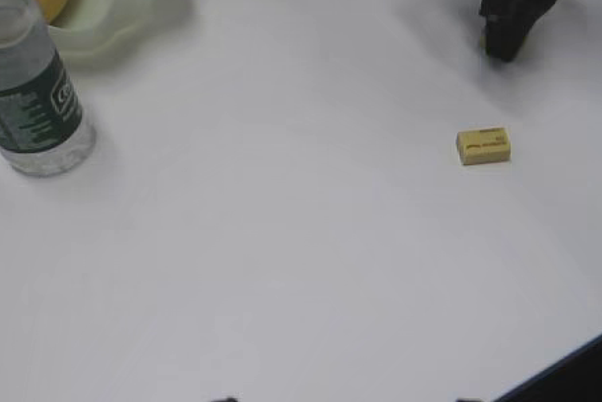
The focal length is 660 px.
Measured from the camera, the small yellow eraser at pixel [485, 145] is 44.0 cm away.
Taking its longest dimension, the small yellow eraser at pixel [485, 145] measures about 3.4 cm.
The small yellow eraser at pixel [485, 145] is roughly 2.3 cm across.
